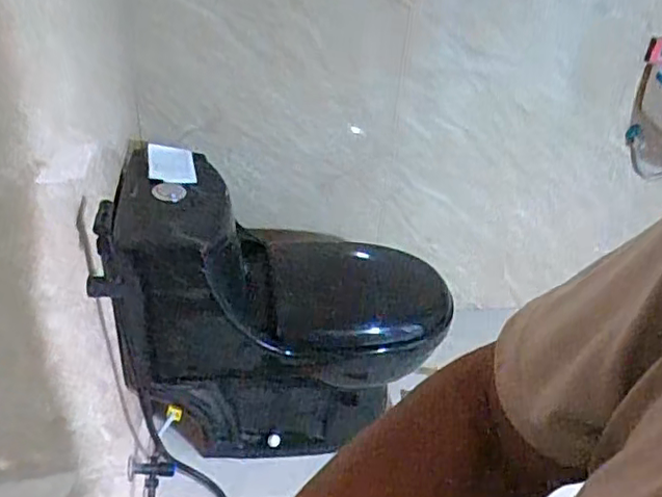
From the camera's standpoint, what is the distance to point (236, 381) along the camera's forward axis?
1.35 m

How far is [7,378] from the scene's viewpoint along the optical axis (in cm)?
60.0

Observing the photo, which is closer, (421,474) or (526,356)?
(526,356)

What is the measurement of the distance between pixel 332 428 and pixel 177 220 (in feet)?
2.12

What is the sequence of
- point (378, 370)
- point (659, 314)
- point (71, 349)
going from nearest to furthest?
point (659, 314) → point (71, 349) → point (378, 370)

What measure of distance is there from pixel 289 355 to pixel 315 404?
0.684 ft

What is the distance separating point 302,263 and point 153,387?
39.0 cm

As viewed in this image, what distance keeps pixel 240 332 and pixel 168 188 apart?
1.006 feet

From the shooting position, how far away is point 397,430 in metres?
0.37

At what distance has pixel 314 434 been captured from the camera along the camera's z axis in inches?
59.22

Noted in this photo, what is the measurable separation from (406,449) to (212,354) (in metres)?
0.95

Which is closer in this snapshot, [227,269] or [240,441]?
[227,269]

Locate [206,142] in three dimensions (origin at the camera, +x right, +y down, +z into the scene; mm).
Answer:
(-294, -250, 1528)

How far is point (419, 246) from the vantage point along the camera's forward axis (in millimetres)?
1802

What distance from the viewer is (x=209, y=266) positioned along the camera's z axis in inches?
45.88

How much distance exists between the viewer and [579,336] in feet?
0.96

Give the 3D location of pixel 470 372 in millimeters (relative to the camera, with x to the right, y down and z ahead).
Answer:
(84, 75, 376)

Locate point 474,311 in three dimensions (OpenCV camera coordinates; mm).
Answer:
(457, 201, 1998)

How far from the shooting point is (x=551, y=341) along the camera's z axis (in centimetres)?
31.1

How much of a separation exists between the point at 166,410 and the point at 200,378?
116 millimetres

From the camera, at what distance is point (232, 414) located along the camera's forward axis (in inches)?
55.64

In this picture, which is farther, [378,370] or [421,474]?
[378,370]

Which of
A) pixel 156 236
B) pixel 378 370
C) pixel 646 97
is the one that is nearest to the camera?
pixel 156 236
